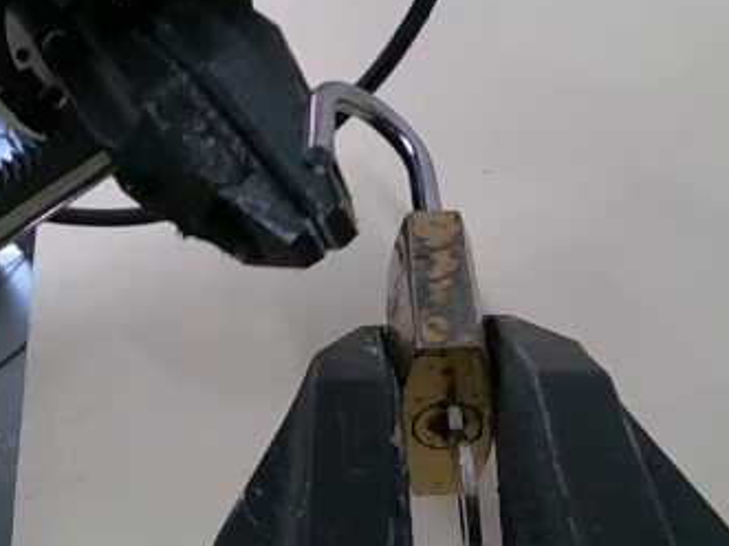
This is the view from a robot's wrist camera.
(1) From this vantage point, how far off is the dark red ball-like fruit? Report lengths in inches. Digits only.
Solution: Not in frame
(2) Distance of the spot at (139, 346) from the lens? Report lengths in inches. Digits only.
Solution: 13.5
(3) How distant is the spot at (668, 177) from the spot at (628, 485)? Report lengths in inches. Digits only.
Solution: 10.5
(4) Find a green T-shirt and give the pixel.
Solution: Green T-shirt not found
